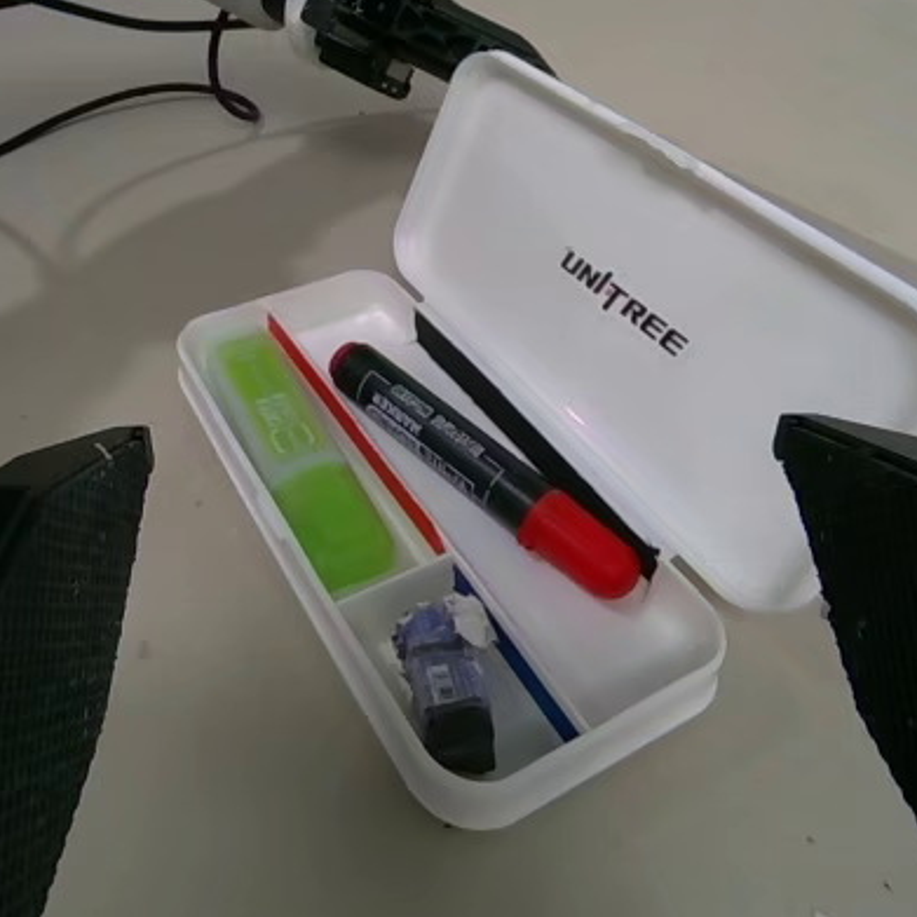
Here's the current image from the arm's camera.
### After a horizontal mirror of the image, is the green marker at (329, 512) found to the left or right of the red marker at (554, 528)?
right

### After a horizontal flip of the picture, would the red marker at (554, 528) sit further to the left or right than the green marker at (329, 512)?
left

